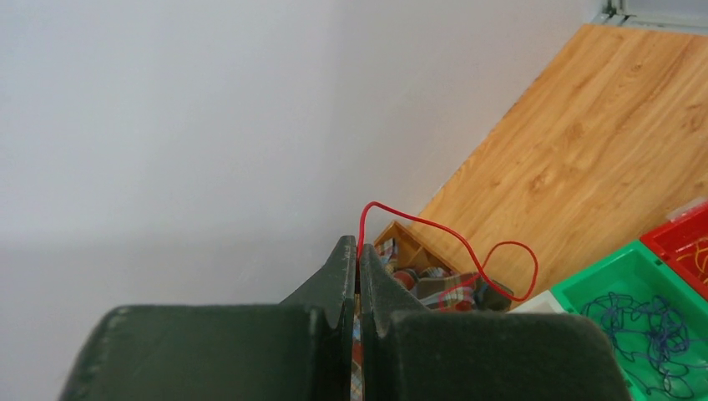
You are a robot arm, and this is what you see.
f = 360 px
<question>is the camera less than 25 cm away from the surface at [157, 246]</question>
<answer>no</answer>
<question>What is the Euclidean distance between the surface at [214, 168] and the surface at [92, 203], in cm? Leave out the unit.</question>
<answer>13.7</answer>
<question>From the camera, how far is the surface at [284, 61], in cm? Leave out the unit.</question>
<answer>44.4</answer>
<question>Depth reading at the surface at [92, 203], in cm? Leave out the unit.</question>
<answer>39.9</answer>
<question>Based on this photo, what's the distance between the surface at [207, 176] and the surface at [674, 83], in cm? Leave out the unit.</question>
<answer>73.9</answer>
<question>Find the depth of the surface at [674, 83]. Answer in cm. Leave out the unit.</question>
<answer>58.4</answer>
